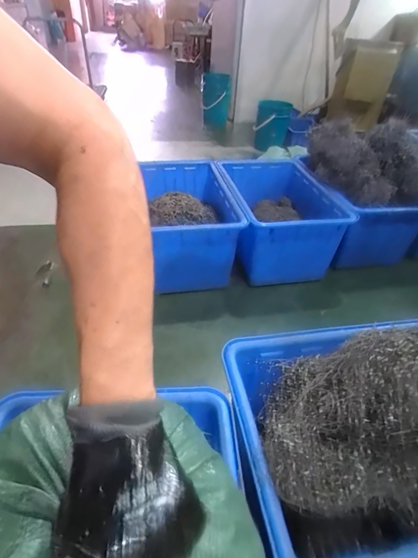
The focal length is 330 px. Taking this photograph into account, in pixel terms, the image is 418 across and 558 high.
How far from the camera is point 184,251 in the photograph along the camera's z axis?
1.330 meters

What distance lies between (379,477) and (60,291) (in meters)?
1.274

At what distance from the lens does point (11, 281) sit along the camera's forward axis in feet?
4.889

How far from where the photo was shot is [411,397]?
56.3 cm

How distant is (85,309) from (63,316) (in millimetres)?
1171

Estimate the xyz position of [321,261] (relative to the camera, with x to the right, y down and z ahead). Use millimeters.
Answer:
(480, -73, 1429)

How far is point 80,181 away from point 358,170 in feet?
5.163

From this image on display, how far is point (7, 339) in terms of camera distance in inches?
48.23

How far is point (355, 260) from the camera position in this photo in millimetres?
1570

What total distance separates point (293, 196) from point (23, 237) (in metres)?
1.538

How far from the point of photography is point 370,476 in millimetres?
562

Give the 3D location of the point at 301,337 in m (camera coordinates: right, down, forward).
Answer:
(0.229, 0.145, 0.825)

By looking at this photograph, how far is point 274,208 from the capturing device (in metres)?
1.715

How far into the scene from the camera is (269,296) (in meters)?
1.470

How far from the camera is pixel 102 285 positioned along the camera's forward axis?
25.7 cm

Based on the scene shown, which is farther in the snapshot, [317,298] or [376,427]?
[317,298]

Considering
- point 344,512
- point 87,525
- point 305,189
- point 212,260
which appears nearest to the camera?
point 87,525

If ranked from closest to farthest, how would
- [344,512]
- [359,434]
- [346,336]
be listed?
[344,512] < [359,434] < [346,336]

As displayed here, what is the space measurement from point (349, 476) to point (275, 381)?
0.789 feet

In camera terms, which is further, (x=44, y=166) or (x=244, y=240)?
(x=244, y=240)

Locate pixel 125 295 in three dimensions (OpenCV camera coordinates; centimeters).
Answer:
(-6.5, 1.3, 26.1)

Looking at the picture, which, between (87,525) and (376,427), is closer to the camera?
(87,525)

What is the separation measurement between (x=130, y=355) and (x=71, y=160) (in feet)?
0.505
